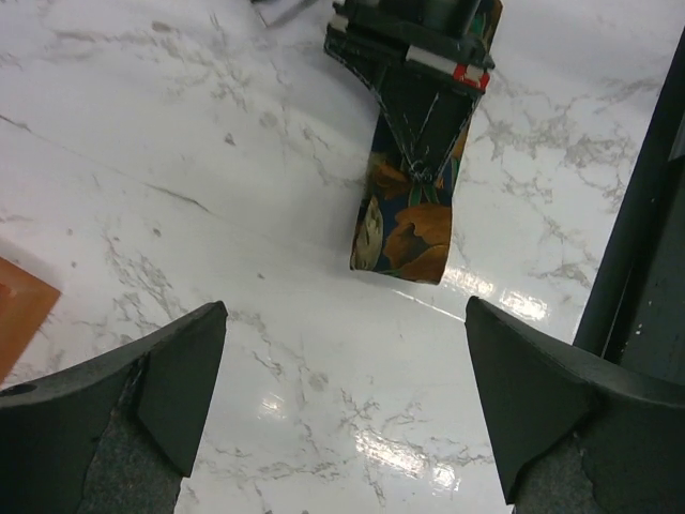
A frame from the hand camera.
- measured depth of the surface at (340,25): 240 millimetres.
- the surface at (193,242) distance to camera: 299 millimetres.
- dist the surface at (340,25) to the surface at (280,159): 105 millimetres.
